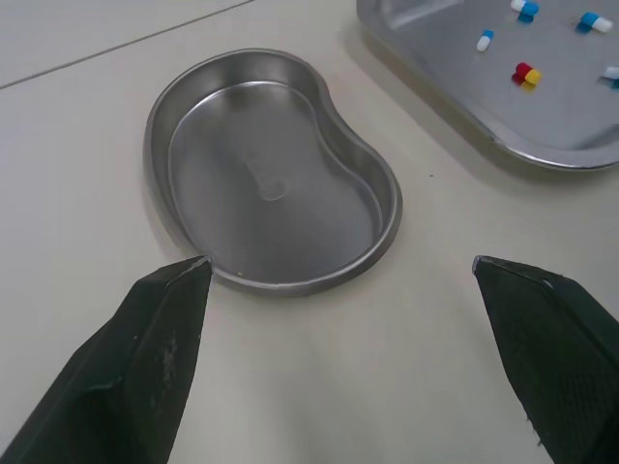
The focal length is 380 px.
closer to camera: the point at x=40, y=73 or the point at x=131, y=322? point at x=131, y=322
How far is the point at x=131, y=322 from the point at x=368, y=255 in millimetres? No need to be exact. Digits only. 121
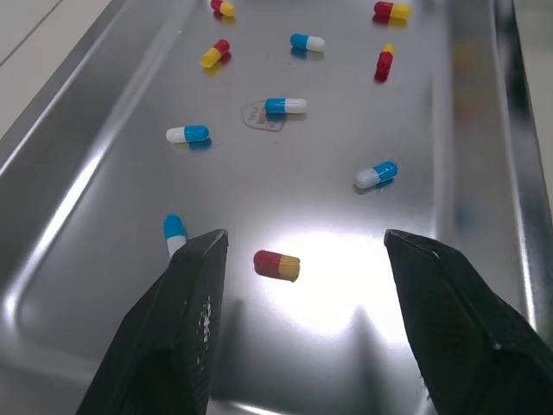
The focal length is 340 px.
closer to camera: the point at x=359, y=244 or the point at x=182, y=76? point at x=359, y=244
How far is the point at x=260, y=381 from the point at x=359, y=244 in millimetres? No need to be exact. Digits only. 62
